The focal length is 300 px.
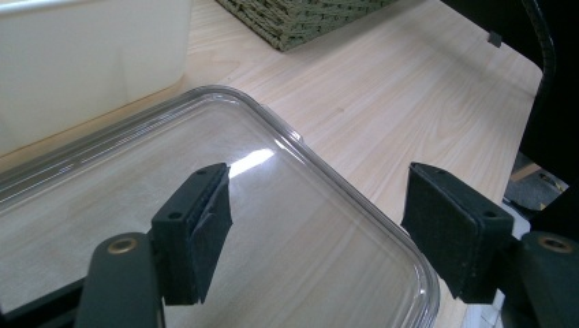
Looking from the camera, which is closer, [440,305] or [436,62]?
[440,305]

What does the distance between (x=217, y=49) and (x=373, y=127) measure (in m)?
0.147

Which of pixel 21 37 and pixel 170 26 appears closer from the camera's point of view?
pixel 21 37

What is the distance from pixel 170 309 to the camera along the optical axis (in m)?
0.124

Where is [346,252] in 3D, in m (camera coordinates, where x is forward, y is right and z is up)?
(0.177, 0.034, -0.053)

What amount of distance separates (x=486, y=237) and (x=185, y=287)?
7.1cm

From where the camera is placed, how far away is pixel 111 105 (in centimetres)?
17.6

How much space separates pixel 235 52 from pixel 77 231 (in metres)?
0.179

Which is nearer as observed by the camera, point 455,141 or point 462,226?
point 462,226

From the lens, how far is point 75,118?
0.162 m

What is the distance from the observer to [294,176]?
0.646 feet

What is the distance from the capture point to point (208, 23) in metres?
0.264

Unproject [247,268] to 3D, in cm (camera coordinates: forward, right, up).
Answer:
(15.5, -2.2, -5.5)

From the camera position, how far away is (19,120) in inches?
5.47

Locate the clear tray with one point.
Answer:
(103, 192)

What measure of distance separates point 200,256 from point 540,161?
1588 mm

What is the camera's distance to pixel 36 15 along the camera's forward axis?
112 mm

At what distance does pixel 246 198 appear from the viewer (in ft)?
0.582
